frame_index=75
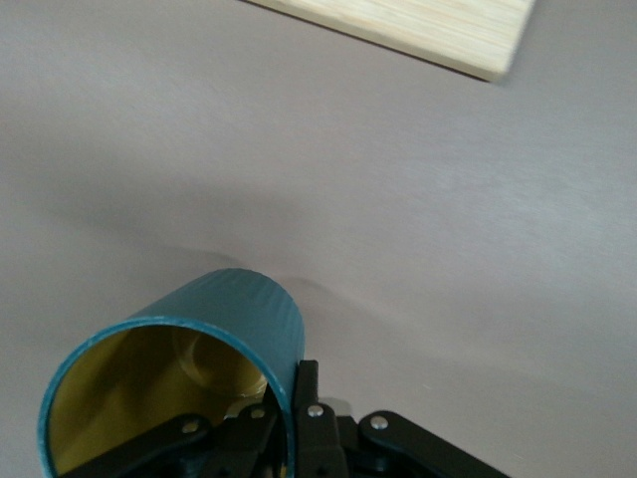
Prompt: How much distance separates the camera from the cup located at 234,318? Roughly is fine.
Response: 13cm

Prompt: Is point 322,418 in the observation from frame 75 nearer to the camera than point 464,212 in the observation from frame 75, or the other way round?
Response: point 322,418 in the observation from frame 75

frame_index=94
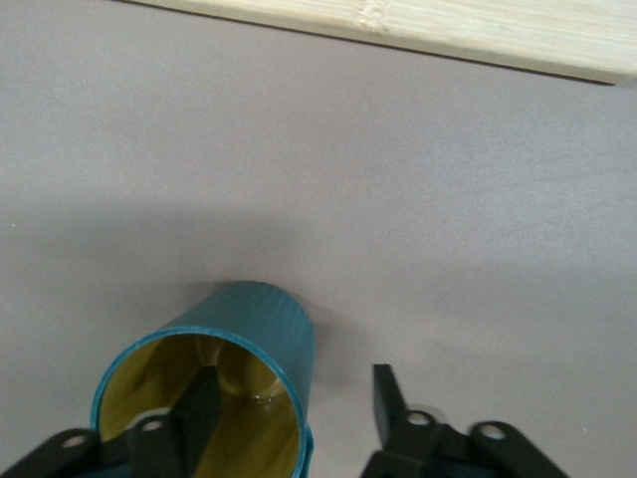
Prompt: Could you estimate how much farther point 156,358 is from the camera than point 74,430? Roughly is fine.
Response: 7cm

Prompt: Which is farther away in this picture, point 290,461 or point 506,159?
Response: point 506,159

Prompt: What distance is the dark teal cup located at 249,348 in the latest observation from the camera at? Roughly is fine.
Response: 14cm

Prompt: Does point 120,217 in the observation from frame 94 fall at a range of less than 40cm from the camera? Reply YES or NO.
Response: YES

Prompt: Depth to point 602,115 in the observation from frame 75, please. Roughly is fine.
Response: 23cm

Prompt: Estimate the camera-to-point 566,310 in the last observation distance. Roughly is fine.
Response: 22cm

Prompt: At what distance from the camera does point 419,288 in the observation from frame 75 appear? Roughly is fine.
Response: 25cm

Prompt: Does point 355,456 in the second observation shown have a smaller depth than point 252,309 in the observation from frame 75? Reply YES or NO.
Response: NO

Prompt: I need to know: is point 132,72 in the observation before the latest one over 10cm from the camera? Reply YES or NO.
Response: YES

